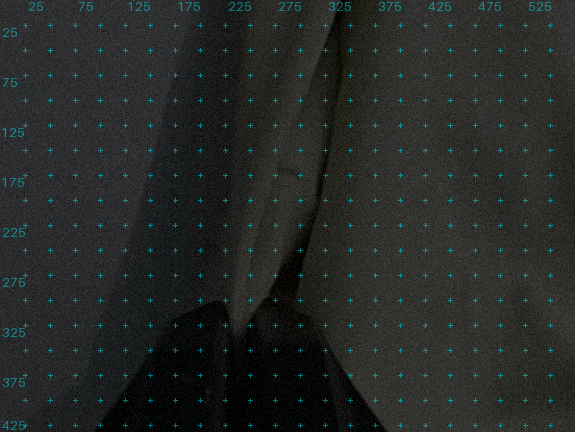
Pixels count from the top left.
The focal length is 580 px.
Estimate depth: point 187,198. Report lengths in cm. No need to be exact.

11 centimetres

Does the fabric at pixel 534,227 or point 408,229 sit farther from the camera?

The fabric at pixel 534,227

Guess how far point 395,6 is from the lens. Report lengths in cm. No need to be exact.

12 centimetres

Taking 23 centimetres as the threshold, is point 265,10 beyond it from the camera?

No

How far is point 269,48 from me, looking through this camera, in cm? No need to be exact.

11 centimetres

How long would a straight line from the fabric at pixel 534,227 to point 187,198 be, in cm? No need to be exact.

8 centimetres

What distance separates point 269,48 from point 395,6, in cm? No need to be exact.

3 centimetres

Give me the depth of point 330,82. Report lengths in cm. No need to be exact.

12 centimetres

